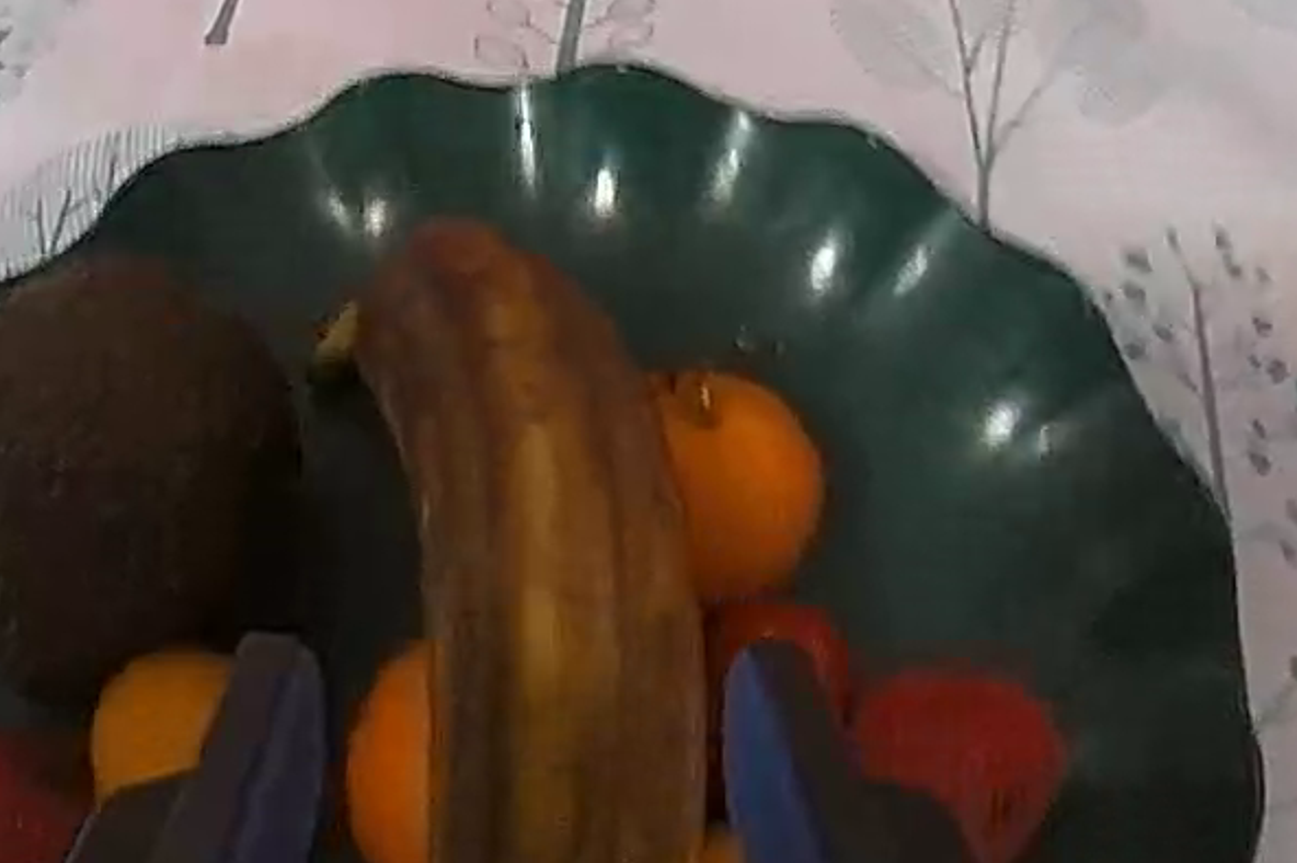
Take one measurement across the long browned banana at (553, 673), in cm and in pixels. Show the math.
Actual span ~ 3.1 cm
Edge pixels: (432, 694), (700, 648)
Apparent span = sqrt((700 - 432)**2 + (694 - 648)**2) = 272 px
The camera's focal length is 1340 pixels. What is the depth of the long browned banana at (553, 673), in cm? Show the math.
Distance = focal length * actual span / apparent span = 1340 * 3.1 / 272 = 15.3 cm
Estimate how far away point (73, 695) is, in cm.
20.0
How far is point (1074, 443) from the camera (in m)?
0.209
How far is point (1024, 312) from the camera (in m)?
0.219
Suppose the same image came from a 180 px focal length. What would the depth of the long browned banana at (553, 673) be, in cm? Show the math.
Distance = focal length * actual span / apparent span = 180 * 3.1 / 272 = 2.1 cm
